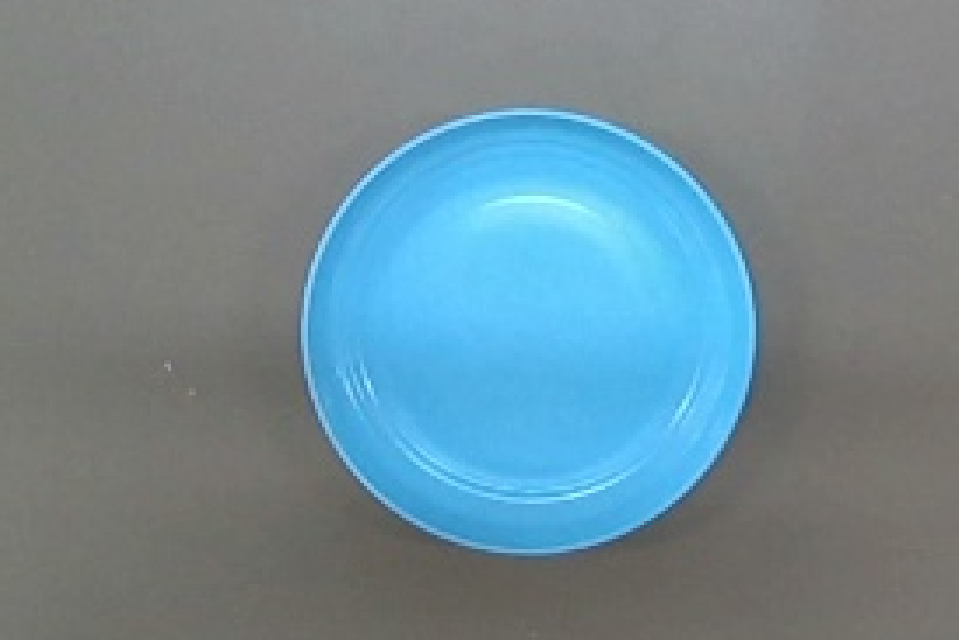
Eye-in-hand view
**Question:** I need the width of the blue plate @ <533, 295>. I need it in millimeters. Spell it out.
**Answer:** one hundred ninety-six millimetres

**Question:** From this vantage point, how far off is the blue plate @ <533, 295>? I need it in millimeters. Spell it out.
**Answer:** six hundred nine millimetres

